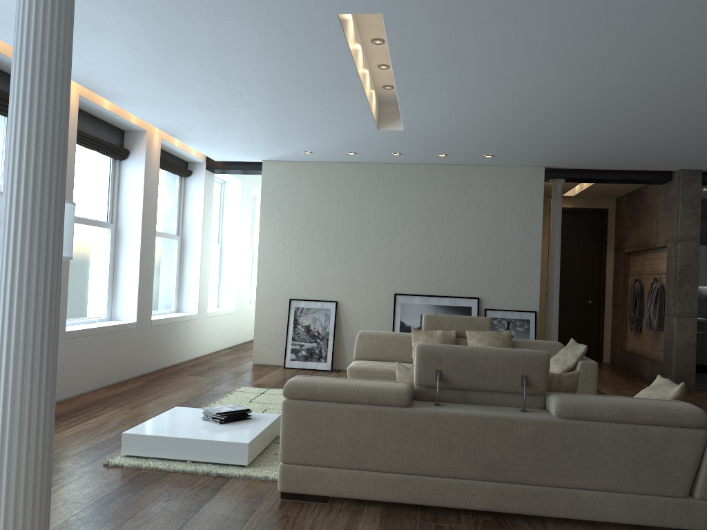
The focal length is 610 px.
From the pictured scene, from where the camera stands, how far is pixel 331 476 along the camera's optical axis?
11.6 feet

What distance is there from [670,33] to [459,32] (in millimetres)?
1350

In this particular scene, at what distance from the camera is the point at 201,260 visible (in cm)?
941

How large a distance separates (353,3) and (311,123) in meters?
3.02

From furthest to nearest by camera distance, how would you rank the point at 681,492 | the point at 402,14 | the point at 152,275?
the point at 152,275, the point at 402,14, the point at 681,492

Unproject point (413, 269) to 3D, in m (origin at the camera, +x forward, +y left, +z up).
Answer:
(8.67, -0.86, -0.06)

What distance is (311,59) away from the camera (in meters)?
4.74

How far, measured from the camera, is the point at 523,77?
4.92 m

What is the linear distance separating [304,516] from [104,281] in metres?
4.88

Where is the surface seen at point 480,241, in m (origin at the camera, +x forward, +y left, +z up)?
(8.56, -1.78, 0.32)

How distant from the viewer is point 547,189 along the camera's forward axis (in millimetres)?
10457

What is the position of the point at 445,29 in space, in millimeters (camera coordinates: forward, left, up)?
(4054, -610, 1561)

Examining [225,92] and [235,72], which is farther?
[225,92]

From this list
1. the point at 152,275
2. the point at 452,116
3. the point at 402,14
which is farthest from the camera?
the point at 152,275

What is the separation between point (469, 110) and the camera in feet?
19.4

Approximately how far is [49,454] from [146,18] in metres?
3.20

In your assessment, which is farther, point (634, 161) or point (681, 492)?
point (634, 161)

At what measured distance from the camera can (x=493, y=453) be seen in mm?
3439

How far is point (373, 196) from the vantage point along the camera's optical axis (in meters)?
8.77

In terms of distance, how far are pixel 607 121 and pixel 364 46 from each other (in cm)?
263

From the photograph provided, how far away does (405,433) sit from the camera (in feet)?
11.5

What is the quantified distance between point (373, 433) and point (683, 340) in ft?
20.8

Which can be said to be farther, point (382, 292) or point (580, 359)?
point (382, 292)
